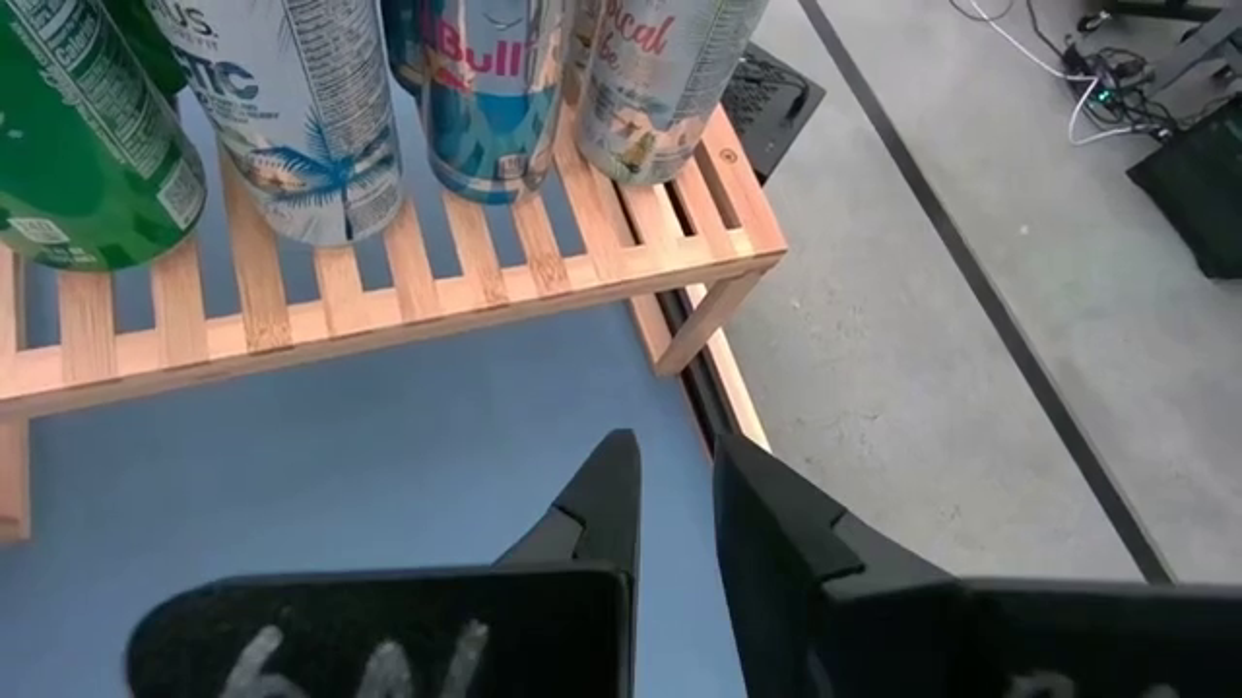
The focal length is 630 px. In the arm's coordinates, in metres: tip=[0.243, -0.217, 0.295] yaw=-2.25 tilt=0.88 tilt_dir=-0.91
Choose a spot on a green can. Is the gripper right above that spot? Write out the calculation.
Green can: at (101, 165)
Going straight down, the gripper lands at: (511, 611)
Error right in the picture ~ -0.151 m
Error up in the picture ~ 0.096 m
Picture right, in the arm's axes = (cos(yaw), sin(yaw)) = (cos(-2.25), sin(-2.25)) = (-0.628, -0.778)
Picture up, in the arm's axes = (-sin(yaw), cos(yaw)) = (0.778, -0.628)
Move = error right * picture right + error up * picture up = -0.151 * (-0.628, -0.778) + 0.096 * (0.778, -0.628) = (0.170, 0.057) m
New position = tip + move = (0.243, -0.217) + (0.170, 0.057) = (0.413, -0.160) m
Distance to move = sqrt(0.170**2 + 0.057**2) = 0.179 m
Lined up (within 0.02 m)? 0.179 >= 0.02, so no
